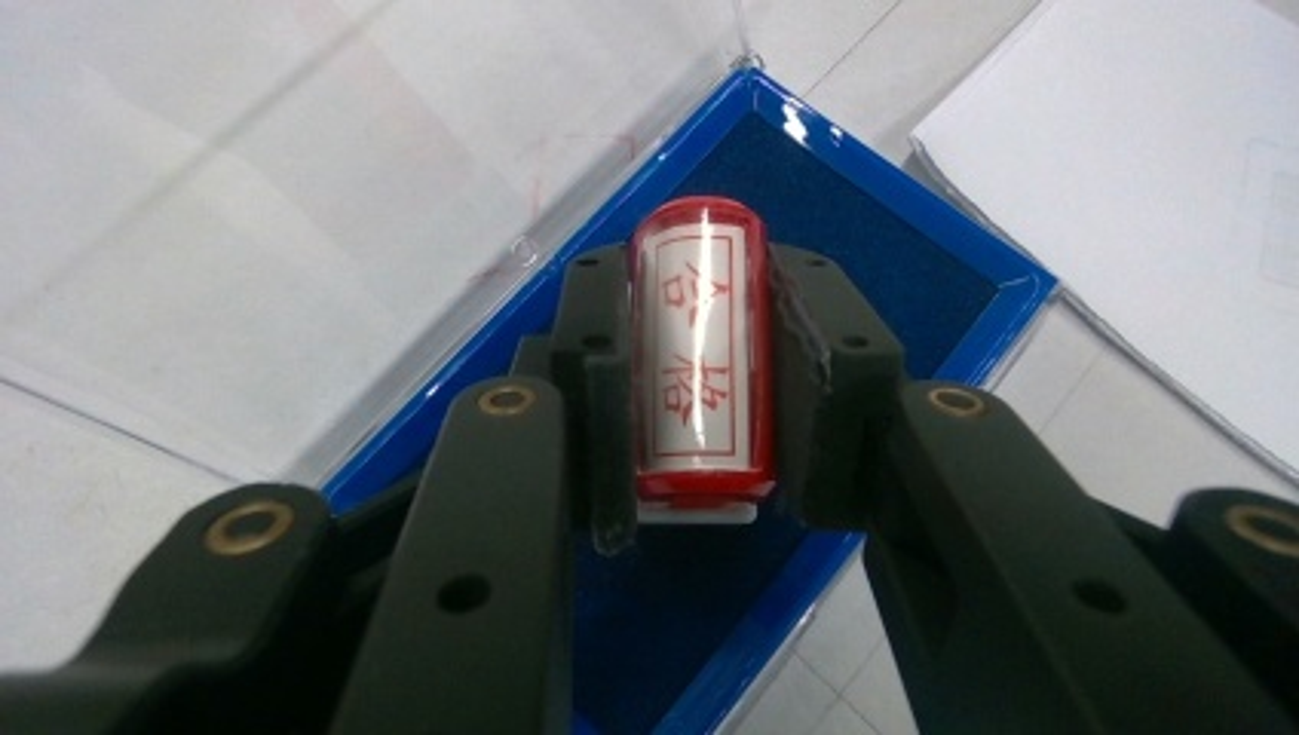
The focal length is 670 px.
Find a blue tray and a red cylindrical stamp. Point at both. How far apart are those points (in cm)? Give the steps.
Blue tray: at (690, 604), depth ≈ 12.0 cm
Red cylindrical stamp: at (700, 292), depth ≈ 10.4 cm
Gap across the image ≈ 5.5 cm
Depth gap = 12.0 - 10.4 = 1.6 cm
Distance = sqrt(gap across the image^2 + depth gap^2) = sqrt(5.5^2 + 1.6^2) = 5.7 cm
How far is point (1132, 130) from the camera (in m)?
0.159
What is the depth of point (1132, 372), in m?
0.145
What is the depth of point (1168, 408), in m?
0.143
